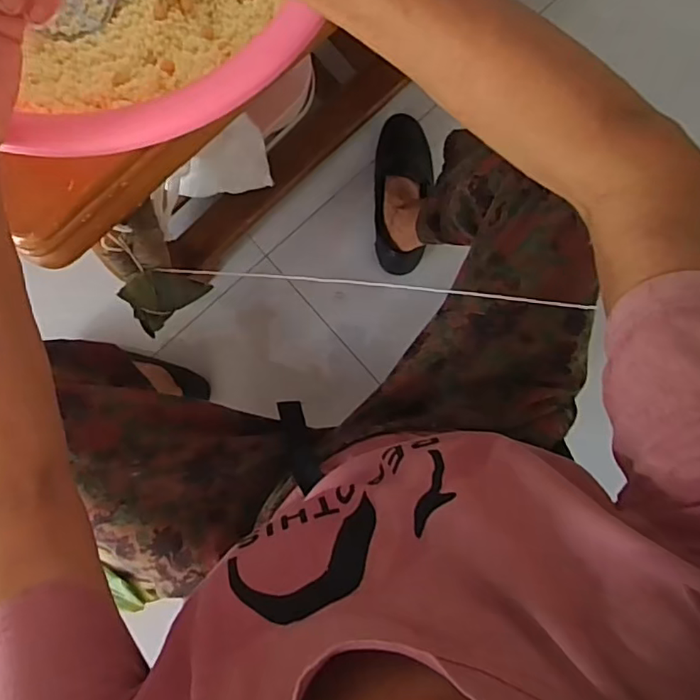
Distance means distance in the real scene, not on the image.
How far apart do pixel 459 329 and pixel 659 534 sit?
1.040 feet

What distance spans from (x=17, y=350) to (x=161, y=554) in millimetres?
248

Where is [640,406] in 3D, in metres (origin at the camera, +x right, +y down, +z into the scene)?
(0.116, 0.023, 0.227)

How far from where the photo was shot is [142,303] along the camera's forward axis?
540mm

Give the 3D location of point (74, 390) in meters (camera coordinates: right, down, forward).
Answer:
(-0.229, 0.033, 0.472)

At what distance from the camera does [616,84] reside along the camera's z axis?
26.6 centimetres

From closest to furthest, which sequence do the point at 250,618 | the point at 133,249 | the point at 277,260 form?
the point at 250,618
the point at 133,249
the point at 277,260

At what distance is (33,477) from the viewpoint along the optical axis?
319mm

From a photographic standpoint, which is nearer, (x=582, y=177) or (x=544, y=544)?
(x=544, y=544)

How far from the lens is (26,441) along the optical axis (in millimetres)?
318

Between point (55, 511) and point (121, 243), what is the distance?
295mm

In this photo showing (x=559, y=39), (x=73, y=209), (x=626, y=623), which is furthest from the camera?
(x=73, y=209)

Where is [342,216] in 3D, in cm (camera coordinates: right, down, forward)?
(-1.1, -20.2, 85.6)

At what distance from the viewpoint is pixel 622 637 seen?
195 millimetres

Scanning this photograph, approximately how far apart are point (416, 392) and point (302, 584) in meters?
0.240

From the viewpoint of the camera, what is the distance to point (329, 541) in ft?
1.117

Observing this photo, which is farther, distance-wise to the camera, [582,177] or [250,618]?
[250,618]

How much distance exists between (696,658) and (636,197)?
18.1cm

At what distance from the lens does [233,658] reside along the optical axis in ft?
0.904

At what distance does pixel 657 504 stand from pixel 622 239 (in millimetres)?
116

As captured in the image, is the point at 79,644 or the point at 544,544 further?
the point at 79,644

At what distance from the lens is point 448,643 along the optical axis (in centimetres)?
22.6

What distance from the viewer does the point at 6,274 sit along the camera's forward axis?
310 millimetres
